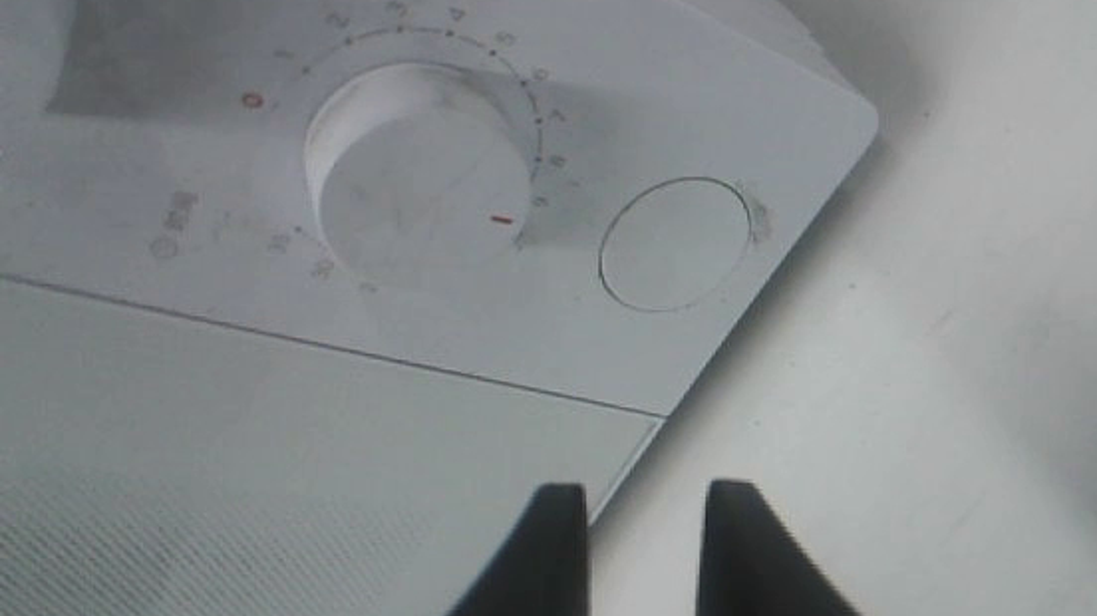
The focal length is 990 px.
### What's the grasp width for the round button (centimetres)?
About 3.6 cm.

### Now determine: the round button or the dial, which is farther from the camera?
The round button is farther.

